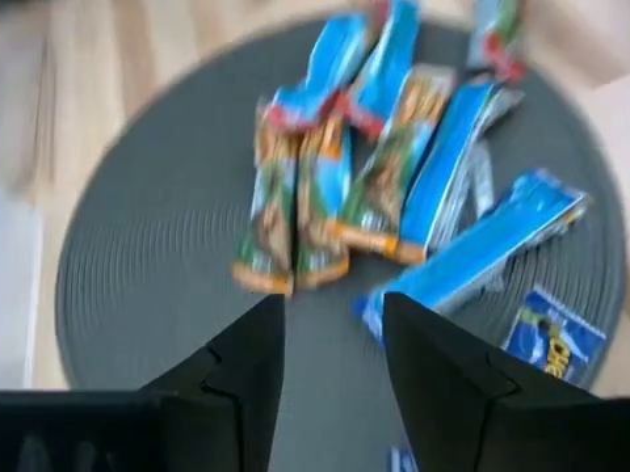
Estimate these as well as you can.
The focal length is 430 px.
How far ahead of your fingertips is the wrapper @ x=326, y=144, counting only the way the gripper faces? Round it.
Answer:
7 inches
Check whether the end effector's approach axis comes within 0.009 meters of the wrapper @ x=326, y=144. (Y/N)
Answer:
N
